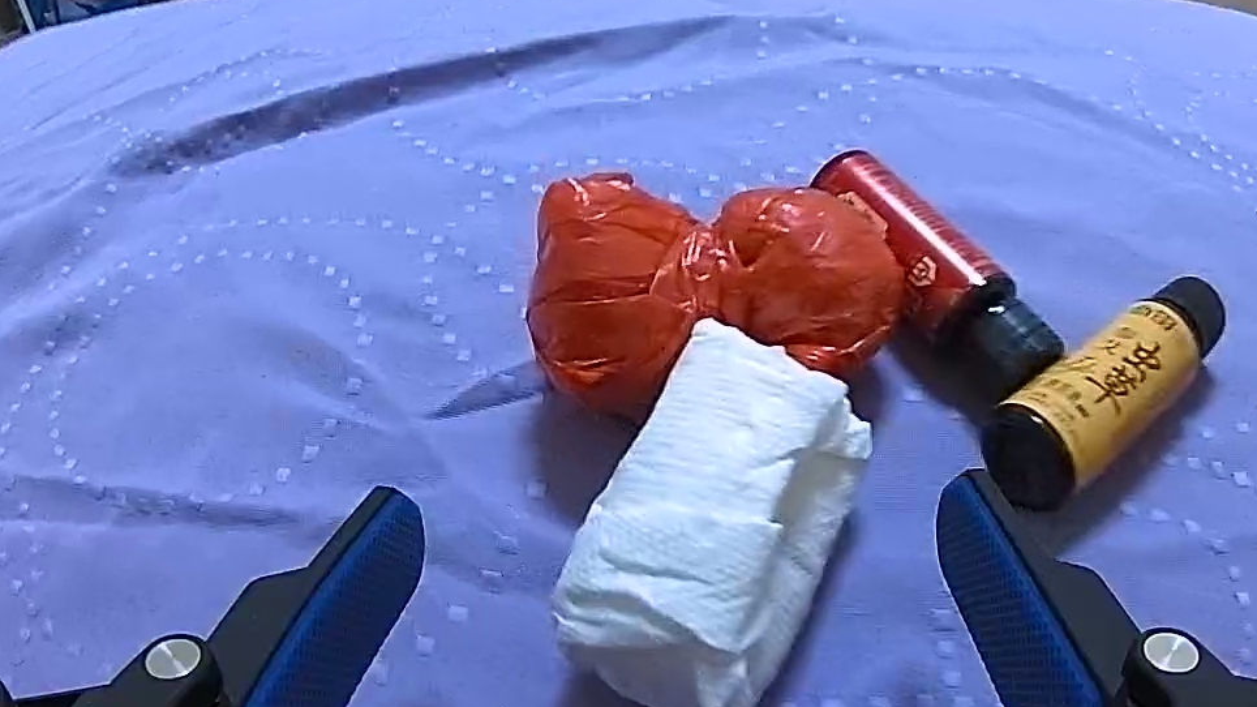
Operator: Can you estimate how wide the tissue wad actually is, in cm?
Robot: It measures about 3.6 cm.
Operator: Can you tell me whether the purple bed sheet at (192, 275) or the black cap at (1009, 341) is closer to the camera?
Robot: The black cap.
